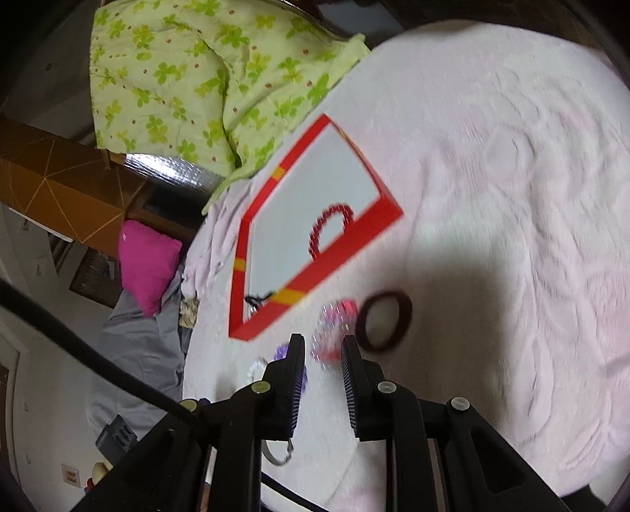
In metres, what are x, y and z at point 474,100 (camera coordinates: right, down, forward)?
(0.146, -0.167, 0.145)

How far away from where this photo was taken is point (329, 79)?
45.1cm

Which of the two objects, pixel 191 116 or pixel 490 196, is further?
pixel 191 116

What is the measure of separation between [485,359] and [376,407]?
77 millimetres

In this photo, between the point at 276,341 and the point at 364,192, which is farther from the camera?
the point at 276,341

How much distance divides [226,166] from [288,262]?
0.766m

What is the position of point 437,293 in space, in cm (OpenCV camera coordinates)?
(7.4, 1.0, 13.9)

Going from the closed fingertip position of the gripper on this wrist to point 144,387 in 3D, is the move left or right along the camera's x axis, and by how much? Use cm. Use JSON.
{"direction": "left", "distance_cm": 4.2}

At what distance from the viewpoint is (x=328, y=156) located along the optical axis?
1.011ft

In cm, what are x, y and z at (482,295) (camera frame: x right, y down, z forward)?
(9.3, 1.0, 11.5)

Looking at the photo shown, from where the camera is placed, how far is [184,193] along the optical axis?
102.4cm

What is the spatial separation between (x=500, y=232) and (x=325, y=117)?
32.8 centimetres

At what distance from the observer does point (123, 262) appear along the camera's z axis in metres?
0.855

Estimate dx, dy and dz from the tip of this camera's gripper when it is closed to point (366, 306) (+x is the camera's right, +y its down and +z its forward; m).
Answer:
(0.035, -0.014, 0.052)

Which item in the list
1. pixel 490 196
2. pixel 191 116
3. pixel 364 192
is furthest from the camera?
pixel 191 116

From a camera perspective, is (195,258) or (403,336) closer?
(403,336)

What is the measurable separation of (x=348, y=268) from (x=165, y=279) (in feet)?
3.049

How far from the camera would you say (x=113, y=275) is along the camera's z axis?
133.75 inches

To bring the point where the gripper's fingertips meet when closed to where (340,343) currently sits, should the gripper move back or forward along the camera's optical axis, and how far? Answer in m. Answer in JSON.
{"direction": "forward", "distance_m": 0.060}

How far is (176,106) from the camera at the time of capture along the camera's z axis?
623 mm

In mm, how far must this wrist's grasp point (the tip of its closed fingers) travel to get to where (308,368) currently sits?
93

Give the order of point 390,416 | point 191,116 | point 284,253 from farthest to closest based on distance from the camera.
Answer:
point 191,116, point 284,253, point 390,416

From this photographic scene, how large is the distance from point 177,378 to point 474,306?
0.922 metres

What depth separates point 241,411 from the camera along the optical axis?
0.204 ft

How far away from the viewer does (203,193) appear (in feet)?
3.453

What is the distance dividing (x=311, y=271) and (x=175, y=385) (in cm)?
82.0

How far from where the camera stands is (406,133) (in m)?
0.210
